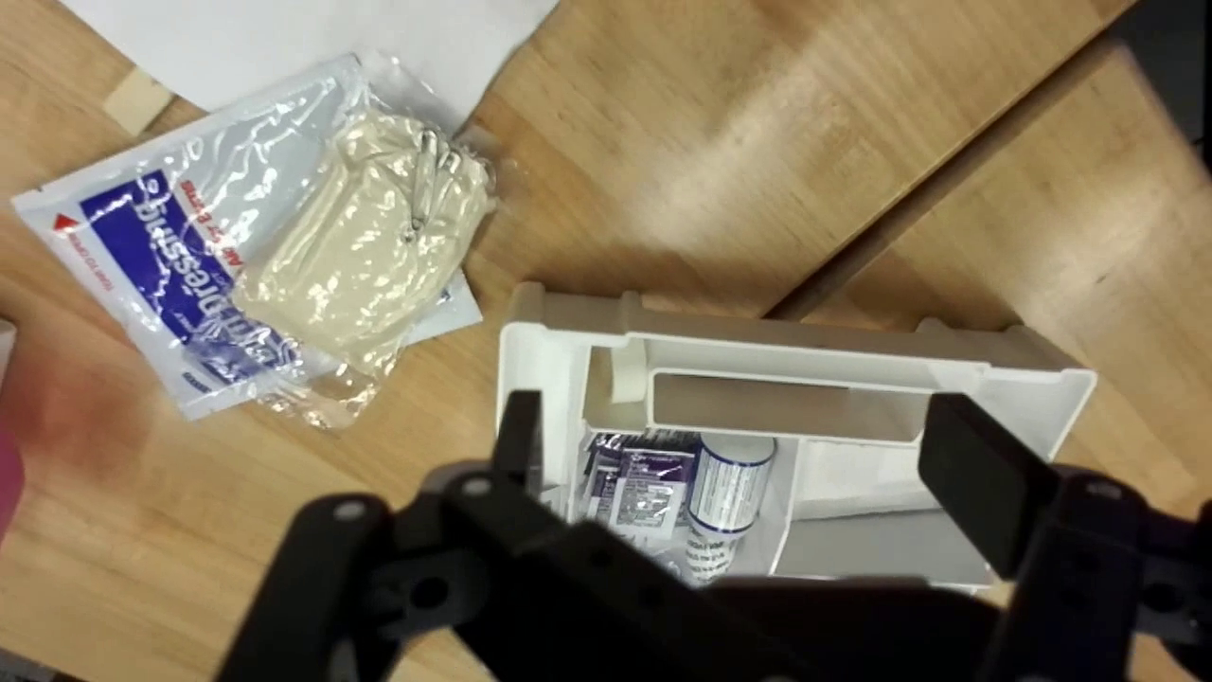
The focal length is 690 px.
**Work out how far the dressing packet located at (152, 247) is from the wooden tabletop located at (653, 170). No need to be exact. Tell me briefly.**
About 0.19 meters.

**Give me the depth of the labelled white cylinder located at (732, 483). No need to be exact. Tell me briefly.**
Approximately 0.29 meters.

**What's the as-the-crow-flies distance from the labelled white cylinder located at (732, 483) to the beige packet located at (360, 247)? No need to be exact. Tell me briefly.**
Close to 0.17 meters.

**open gripper how much for the beige packet located at (360, 247)? No need to be exact. Tell me briefly.**
It's about 0.06 meters across.

